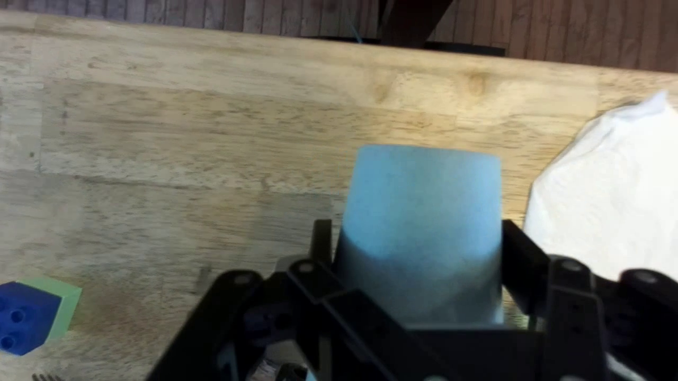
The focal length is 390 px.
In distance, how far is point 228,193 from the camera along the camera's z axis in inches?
10.60

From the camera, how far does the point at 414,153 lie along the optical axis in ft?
0.446

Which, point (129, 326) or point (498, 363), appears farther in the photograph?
point (129, 326)

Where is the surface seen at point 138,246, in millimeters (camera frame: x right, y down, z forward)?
(-140, 37, 269)

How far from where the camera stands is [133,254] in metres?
0.269

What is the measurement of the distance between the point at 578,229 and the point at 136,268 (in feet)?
1.017

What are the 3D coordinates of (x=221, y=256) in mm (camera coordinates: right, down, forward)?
(-84, 45, 271)

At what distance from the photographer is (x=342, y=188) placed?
271 mm

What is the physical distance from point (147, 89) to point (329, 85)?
123 mm

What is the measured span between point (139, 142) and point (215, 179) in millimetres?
57

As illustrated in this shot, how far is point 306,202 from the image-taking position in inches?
10.67

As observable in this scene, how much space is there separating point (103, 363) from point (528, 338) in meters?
0.289

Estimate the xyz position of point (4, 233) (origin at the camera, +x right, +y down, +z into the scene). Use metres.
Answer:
(-0.230, 0.027, 0.265)

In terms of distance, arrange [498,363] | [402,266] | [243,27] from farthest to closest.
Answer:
[243,27] > [402,266] > [498,363]

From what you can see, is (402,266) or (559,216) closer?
(402,266)

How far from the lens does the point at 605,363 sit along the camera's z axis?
2.93 inches

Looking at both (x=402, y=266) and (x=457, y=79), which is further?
(x=457, y=79)

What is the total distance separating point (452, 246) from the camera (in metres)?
0.130

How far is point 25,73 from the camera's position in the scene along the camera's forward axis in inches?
10.29

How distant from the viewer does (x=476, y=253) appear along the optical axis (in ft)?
0.434

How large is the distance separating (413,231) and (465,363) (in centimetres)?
5.2

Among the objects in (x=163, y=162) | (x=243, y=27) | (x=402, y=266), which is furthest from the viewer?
(x=243, y=27)

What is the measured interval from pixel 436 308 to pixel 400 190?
41 millimetres
